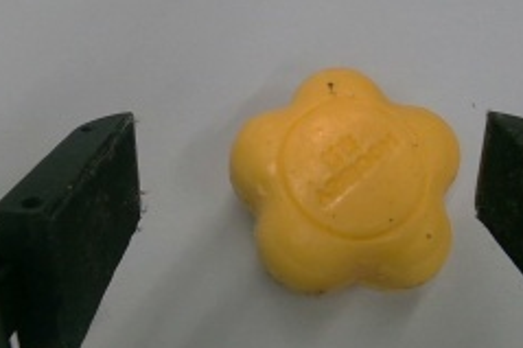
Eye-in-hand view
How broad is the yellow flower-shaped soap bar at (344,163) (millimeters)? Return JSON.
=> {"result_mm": 60}
